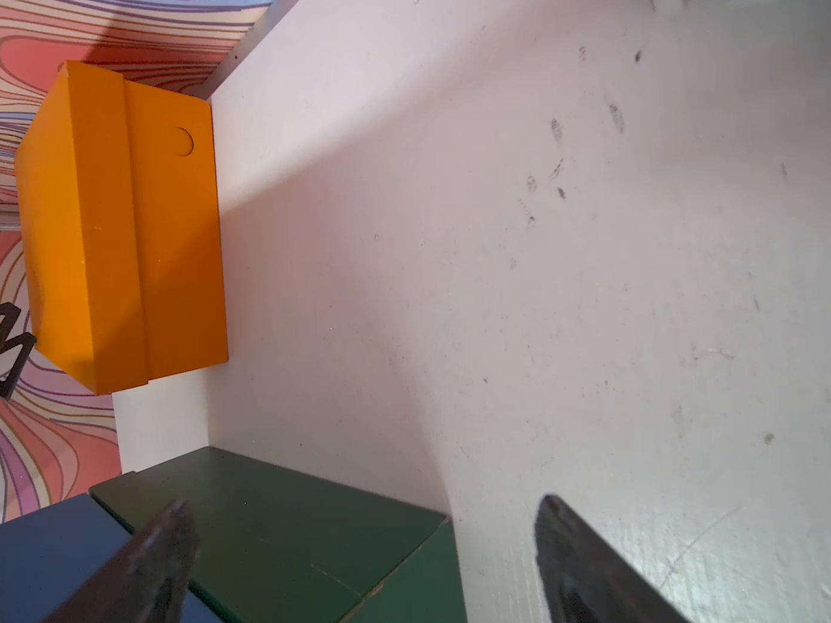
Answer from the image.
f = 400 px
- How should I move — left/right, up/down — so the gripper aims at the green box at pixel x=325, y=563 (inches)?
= left 1.0, down 4.8
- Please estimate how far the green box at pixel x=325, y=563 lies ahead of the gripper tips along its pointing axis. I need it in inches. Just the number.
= 2.5
